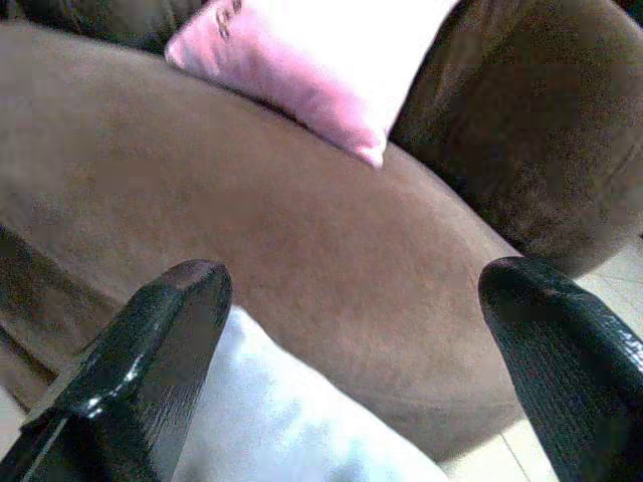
In terms of distance to the camera, which is greater: the spot at pixel (565, 167) or the spot at pixel (242, 414)?
Answer: the spot at pixel (565, 167)
Using depth, how far is the spot at pixel (563, 136) from the spot at pixel (565, 167), in meters?
Answer: 0.045 metres
depth of the spot at pixel (563, 136)
Give it in meters.
Answer: 0.541 metres
Estimate the camera's range to the spot at pixel (340, 252). Give it in meters.
Answer: 0.336 metres
What's the spatial distance between the spot at pixel (340, 252) and the spot at pixel (80, 52), in meters?
Answer: 0.352 metres
